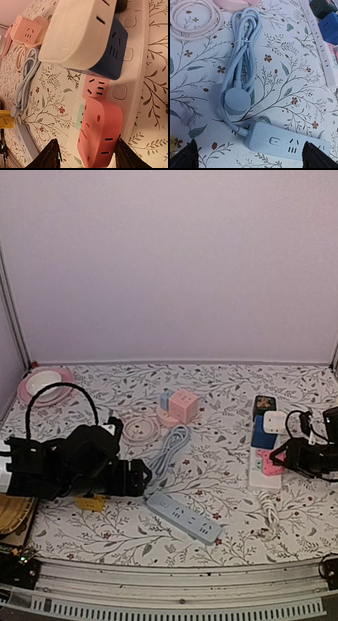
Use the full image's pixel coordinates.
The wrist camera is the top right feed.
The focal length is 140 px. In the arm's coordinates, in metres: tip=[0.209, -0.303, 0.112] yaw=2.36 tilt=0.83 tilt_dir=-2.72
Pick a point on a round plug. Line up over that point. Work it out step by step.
Round plug: at (236, 101)
Where the gripper would land: (224, 139)
Gap right in the image ≈ 0.008 m
Gap up in the image ≈ 0.052 m
Image right, in the arm's axes = (cos(yaw), sin(yaw)) = (cos(2.36), sin(2.36)) = (-0.710, 0.704)
Image up, in the arm's axes = (-sin(yaw), cos(yaw)) = (-0.704, -0.710)
Move = gap right × image right + gap up × image up = 0.008 × (-0.710, 0.704) + 0.052 × (-0.704, -0.710) = (-0.042, -0.031) m
New position = tip + move = (0.209, -0.303) + (-0.042, -0.031) = (0.167, -0.334) m
Length of the move = √((-0.042)² + (-0.031)²) = 0.052 m
Lined up already (within 0.02 m)? 0.052 ≥ 0.02, so no
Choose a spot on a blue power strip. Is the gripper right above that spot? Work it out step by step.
Blue power strip: at (283, 141)
Where the gripper would land: (224, 139)
Gap right in the image ≈ 0.083 m
Gap up in the image ≈ -0.005 m
Image right, in the arm's axes = (cos(yaw), sin(yaw)) = (cos(2.36), sin(2.36)) = (-0.710, 0.704)
Image up, in the arm's axes = (-sin(yaw), cos(yaw)) = (-0.704, -0.710)
Move = gap right × image right + gap up × image up = 0.083 × (-0.710, 0.704) + (-0.005) × (-0.704, -0.710) = (-0.055, 0.062) m
New position = tip + move = (0.209, -0.303) + (-0.055, 0.062) = (0.154, -0.241) m
Length of the move = √((-0.055)² + 0.062²) = 0.083 m
Lined up (within 0.02 m)? 0.083 ≥ 0.02, so no
